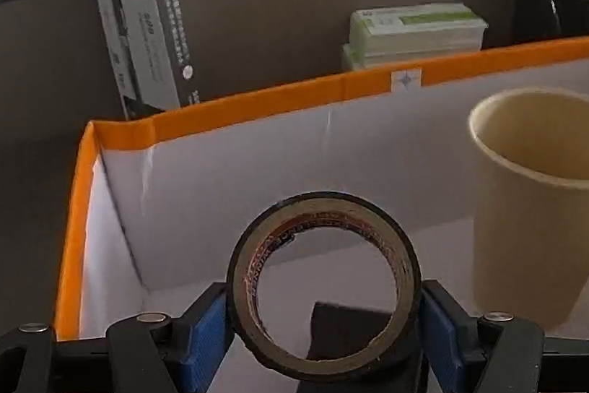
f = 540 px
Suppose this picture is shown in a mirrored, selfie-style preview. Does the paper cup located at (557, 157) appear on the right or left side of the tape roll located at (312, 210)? left
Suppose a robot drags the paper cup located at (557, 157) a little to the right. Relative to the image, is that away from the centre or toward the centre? away from the centre
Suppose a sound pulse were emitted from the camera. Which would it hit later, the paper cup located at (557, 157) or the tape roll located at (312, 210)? the paper cup
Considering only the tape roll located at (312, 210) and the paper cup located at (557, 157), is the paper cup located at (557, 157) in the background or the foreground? the background
